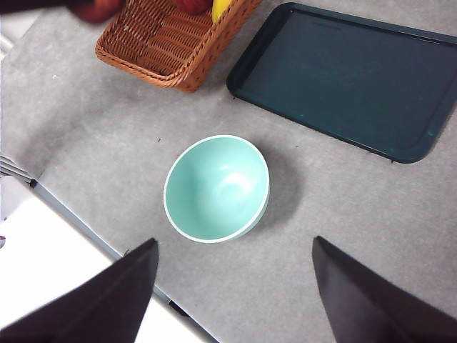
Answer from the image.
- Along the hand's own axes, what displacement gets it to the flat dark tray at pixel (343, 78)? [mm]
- Go 132 mm to the right, 34 mm up and 302 mm forward.
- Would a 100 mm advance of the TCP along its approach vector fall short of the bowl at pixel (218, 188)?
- yes
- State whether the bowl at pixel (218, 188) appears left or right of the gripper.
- Left.
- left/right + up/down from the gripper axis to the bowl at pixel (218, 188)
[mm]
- In gripper coordinates, pointing the fingers straight at the bowl at pixel (218, 188) calls for a shift of 20 mm to the left and 92 mm down.
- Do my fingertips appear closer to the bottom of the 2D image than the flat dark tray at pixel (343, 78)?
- Yes.
